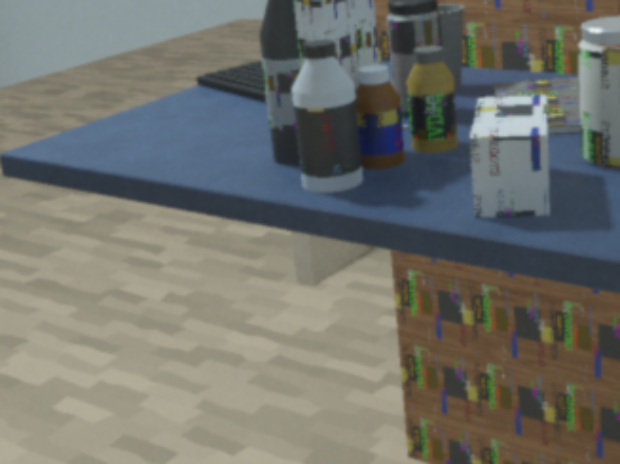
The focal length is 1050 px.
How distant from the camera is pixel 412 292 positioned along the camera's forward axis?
6.614 ft

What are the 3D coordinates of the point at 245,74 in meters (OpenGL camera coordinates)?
(-0.091, 0.224, -1.477)

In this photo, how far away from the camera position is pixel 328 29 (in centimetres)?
103.9

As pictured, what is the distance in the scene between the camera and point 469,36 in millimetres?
1736

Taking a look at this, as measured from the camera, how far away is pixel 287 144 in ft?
3.638

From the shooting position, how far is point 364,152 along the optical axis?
1075 millimetres

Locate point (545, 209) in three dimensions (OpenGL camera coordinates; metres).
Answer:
(0.205, 0.020, -0.905)

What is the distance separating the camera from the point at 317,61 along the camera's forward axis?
99.6 cm

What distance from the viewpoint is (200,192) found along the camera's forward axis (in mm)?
1080

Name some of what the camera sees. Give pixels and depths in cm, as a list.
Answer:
- bottle (327, 122): 100.0 cm
- box (510, 158): 89.4 cm

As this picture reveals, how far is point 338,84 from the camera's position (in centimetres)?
99.4
